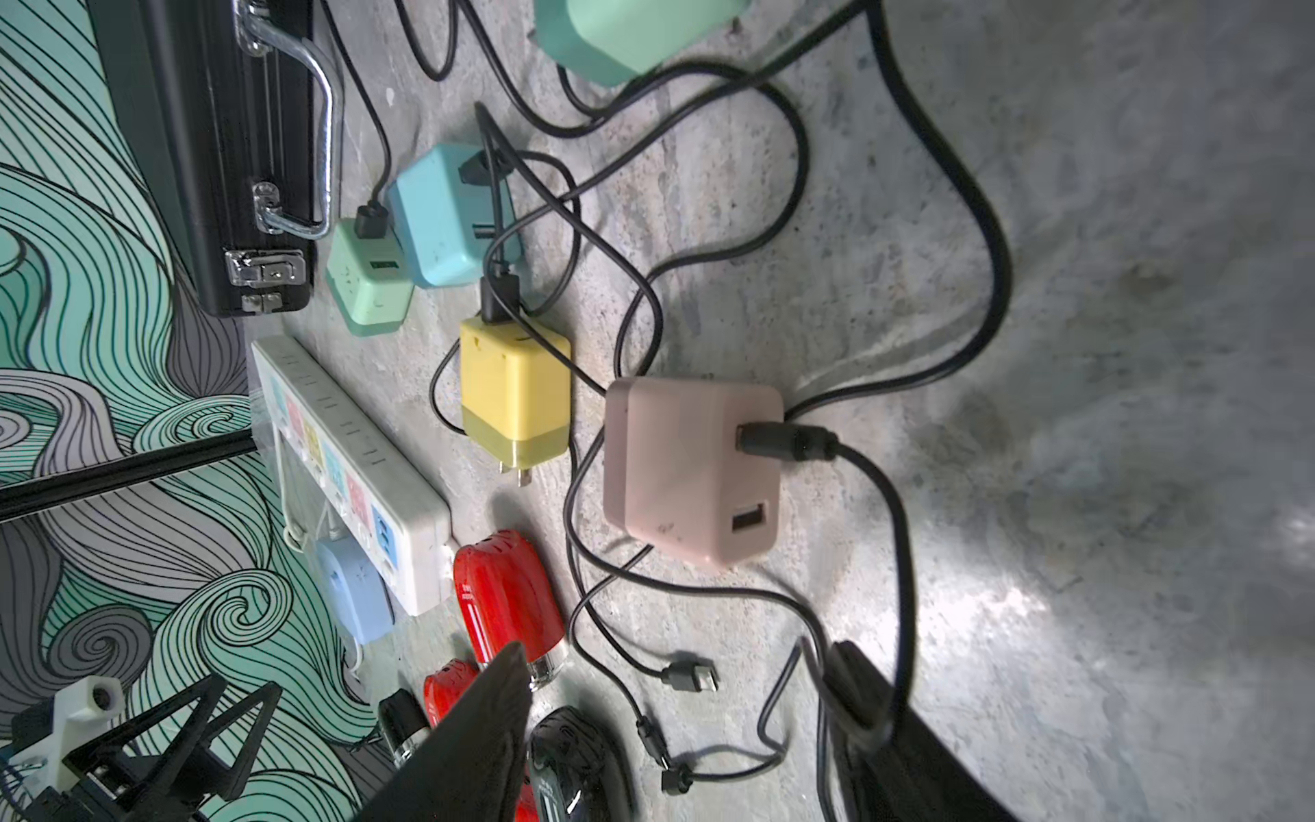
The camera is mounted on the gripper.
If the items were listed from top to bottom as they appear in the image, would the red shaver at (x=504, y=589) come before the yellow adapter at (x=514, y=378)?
no

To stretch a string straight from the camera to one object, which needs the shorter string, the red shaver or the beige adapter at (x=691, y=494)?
the beige adapter

